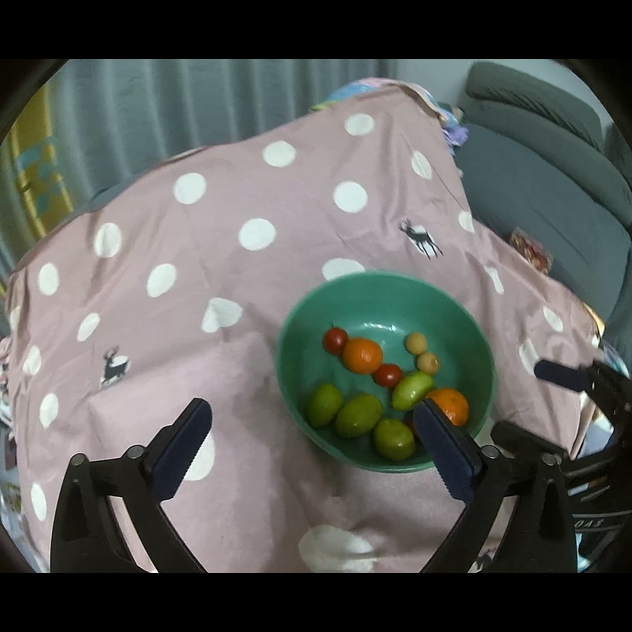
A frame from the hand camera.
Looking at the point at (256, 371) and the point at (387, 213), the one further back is the point at (387, 213).
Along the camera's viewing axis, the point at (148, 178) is 346 mm out.
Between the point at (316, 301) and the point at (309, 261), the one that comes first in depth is the point at (316, 301).
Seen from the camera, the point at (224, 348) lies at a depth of 269 mm.
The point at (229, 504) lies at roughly 186 mm from the camera.
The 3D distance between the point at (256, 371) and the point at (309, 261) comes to 226 mm.
